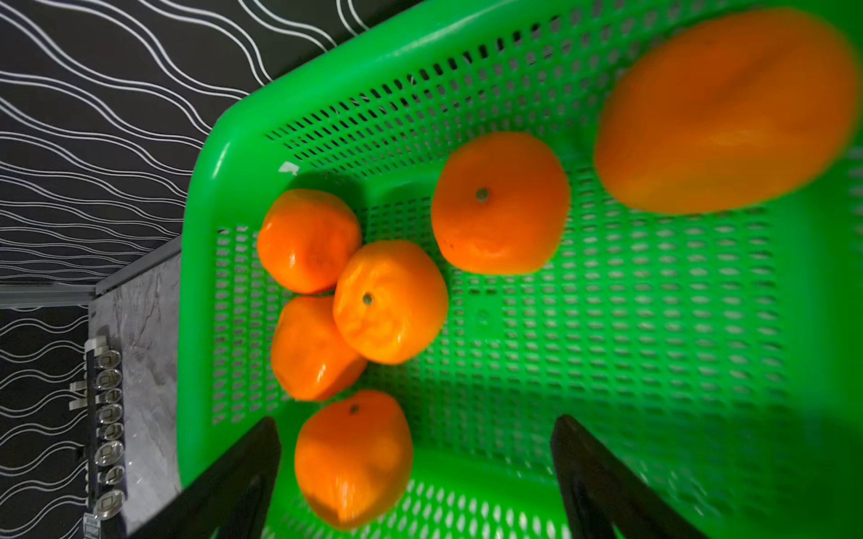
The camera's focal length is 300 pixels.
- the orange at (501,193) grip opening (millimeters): 69
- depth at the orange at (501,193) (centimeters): 14.3
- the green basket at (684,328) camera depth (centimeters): 15.4
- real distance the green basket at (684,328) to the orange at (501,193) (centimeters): 11.5
